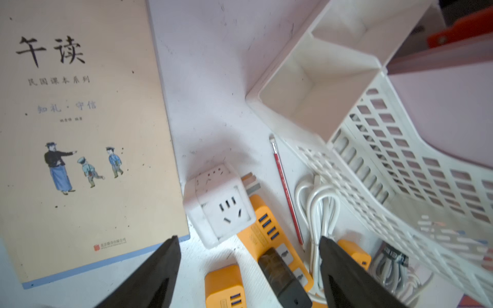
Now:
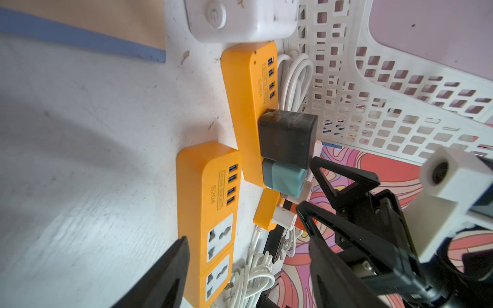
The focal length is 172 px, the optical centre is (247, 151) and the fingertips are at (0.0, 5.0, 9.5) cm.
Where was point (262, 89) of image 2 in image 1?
[257, 239]
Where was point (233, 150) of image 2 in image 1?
[231, 285]
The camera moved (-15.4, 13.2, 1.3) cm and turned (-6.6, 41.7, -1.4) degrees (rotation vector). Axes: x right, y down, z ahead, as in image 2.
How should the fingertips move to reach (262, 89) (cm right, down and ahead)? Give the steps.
In image 1: (257, 239)
Lens distortion: small
Corrected for the turn = (257, 239) rotated by (6.6, -41.7, 1.4) degrees = (112, 233)
Parallax in x = 112 - 262 = -150 px
Pixels from centre = 112 - 247 = -135 px
Depth = (focal length * move right - pixels from centre * move ahead) / parallax = (172 * (-15.4) - (-135) * 1.3) / (-150) = (-2648.8 - (-175.5)) / (-150) = -2473.3 / (-150) = 16.5 cm
Right of the camera ≈ 1.5 cm
Down from the camera ≈ -5.6 cm
From the fingertips = (right, down, depth) - fingertips = (1.5, -5.6, 16.5) - (0.0, 5.0, 9.5) = (1.5, -10.6, 7.0) cm
Between the fingers? no
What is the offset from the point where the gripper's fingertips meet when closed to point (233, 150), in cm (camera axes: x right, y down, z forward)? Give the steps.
In image 1: (231, 285)
Lens distortion: small
Corrected for the turn = (231, 285) rotated by (6.6, -41.7, 1.4) degrees = (69, 302)
Parallax in x = 69 - 233 = -164 px
Pixels from centre = 69 - 247 = -178 px
Depth = (focal length * move right - pixels from centre * move ahead) / parallax = (172 * (-15.4) - (-178) * 1.3) / (-164) = (-2648.8 - (-231.4)) / (-164) = -2417.4 / (-164) = 14.7 cm
Right of the camera = (x - centre x) * depth / focal length = (233 - 247) * 14.7 / 172 = -1.2 cm
Down from the camera = (y - centre y) * depth / focal length = (150 - 151) * 14.7 / 172 = -0.1 cm
From the fingertips = (right, down, depth) - fingertips = (-1.2, -0.1, 14.7) - (0.0, 5.0, 9.5) = (-1.2, -5.1, 5.2) cm
Between the fingers? no
